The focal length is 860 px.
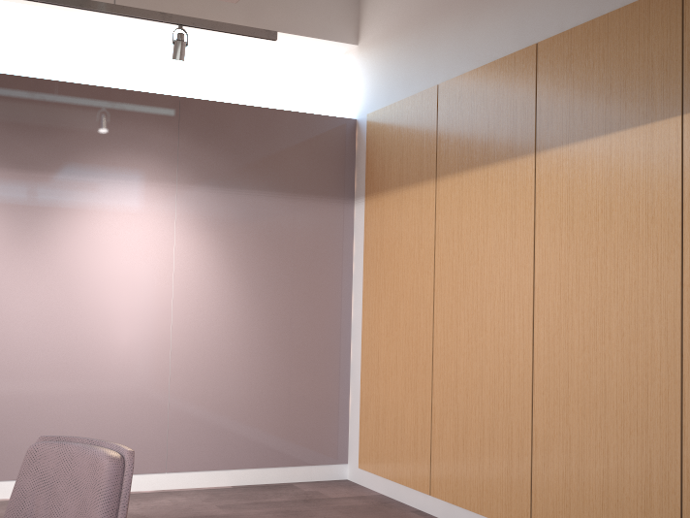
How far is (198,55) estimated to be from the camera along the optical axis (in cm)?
710

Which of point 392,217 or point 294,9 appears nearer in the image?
point 392,217

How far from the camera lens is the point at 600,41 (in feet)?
15.7

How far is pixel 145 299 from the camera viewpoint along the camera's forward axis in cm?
648

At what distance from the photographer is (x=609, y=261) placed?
182 inches

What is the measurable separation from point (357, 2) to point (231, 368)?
330 centimetres

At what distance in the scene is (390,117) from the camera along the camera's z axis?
6831 millimetres

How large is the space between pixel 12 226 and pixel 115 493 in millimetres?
4050

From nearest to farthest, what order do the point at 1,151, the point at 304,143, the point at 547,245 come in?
the point at 547,245 < the point at 1,151 < the point at 304,143

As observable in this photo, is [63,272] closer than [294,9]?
Yes

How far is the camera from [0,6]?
252 inches

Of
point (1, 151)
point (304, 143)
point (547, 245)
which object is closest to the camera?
point (547, 245)

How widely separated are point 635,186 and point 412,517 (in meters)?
2.77

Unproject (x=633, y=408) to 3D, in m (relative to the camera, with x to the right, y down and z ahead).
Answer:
(1.45, 0.76, 4.43)

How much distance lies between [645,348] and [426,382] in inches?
80.6

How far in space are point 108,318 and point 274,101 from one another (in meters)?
2.39

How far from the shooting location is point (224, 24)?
217 inches

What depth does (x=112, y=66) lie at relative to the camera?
677cm

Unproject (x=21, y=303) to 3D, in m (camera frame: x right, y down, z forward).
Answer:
(-2.33, 0.32, 6.07)

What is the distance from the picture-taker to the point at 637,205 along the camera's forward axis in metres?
4.47

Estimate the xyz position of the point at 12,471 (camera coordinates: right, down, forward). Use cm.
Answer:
(-237, 151, 599)

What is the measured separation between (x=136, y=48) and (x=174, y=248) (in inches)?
66.5

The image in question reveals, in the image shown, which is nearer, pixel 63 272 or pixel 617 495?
pixel 617 495
